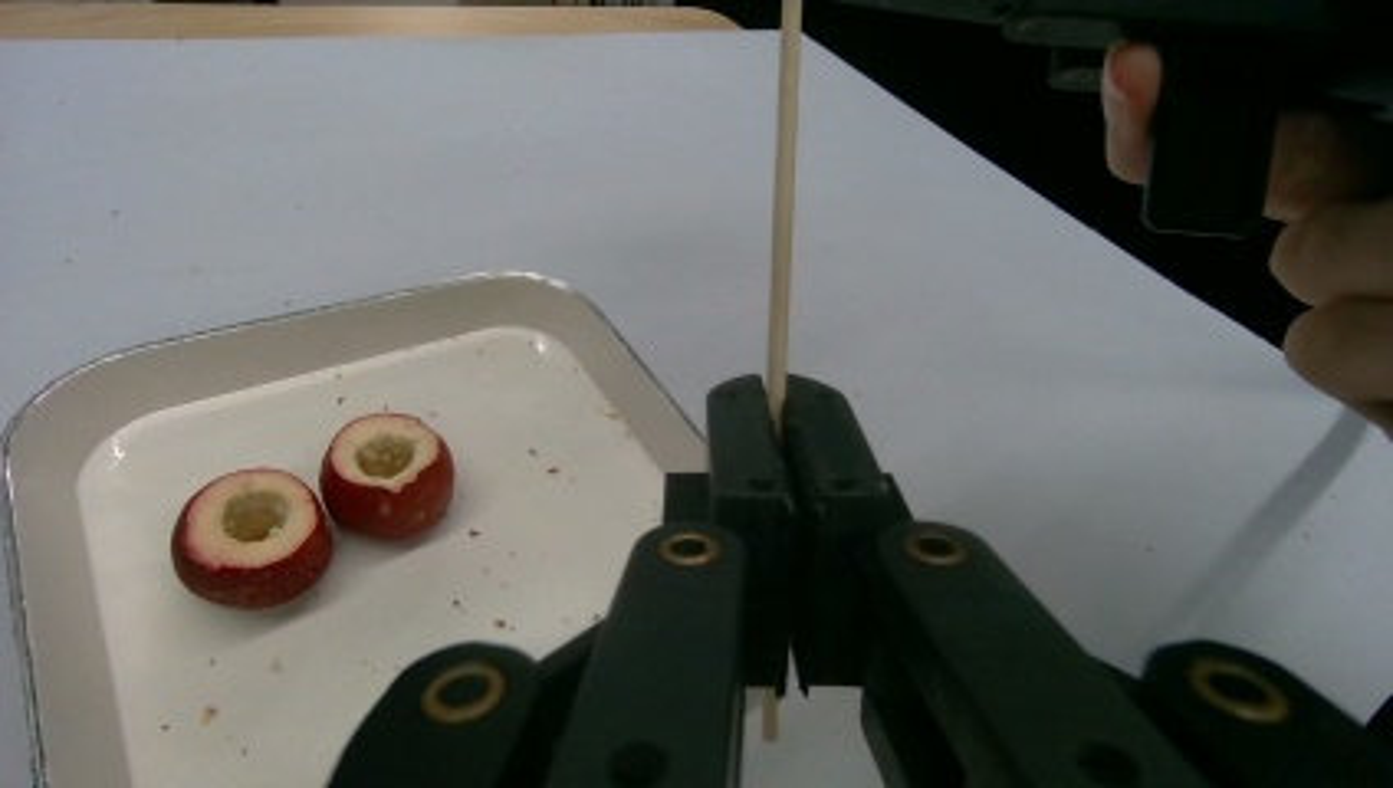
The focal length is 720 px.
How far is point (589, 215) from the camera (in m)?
0.30
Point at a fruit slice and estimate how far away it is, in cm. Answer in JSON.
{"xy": [254, 540], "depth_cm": 15.6}
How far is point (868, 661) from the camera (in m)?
0.07
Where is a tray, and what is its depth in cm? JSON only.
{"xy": [192, 694], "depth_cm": 14.6}
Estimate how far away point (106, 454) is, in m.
0.18
